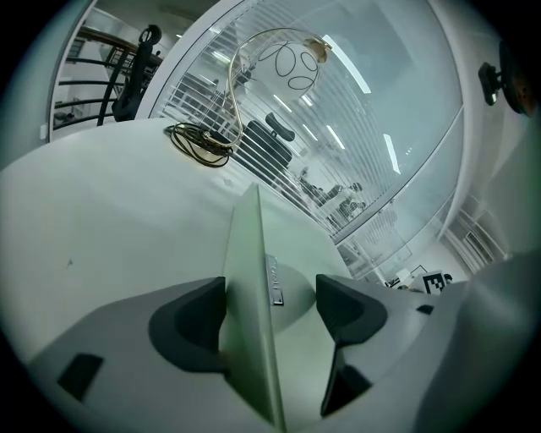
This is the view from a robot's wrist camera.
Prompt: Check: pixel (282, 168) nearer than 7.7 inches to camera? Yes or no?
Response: No

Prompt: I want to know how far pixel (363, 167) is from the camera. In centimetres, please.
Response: I'd say 46.1 centimetres.

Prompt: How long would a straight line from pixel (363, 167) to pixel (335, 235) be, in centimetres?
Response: Around 41.5 centimetres, point to point.

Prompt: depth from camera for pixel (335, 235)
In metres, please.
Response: Maybe 0.713 metres.

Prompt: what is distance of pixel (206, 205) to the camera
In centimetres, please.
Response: About 17.5 centimetres from the camera.

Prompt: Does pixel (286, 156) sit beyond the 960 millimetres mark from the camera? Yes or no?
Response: No

